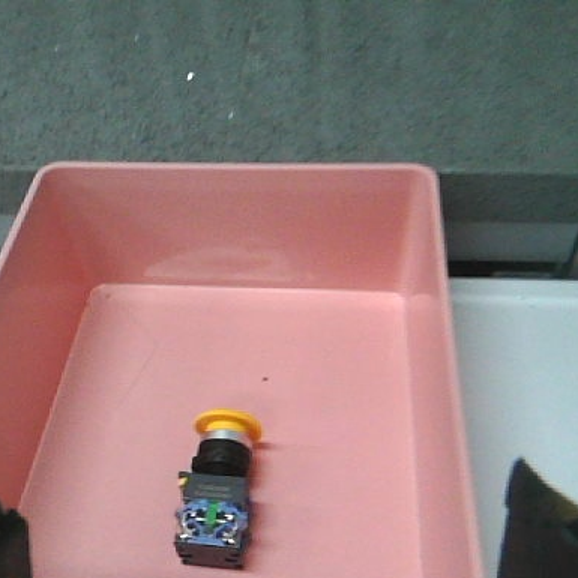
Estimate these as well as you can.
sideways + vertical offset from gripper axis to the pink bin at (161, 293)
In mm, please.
Move the gripper 64mm to the left and 78mm down.
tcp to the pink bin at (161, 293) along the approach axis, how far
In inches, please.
Around 15.6in to go.
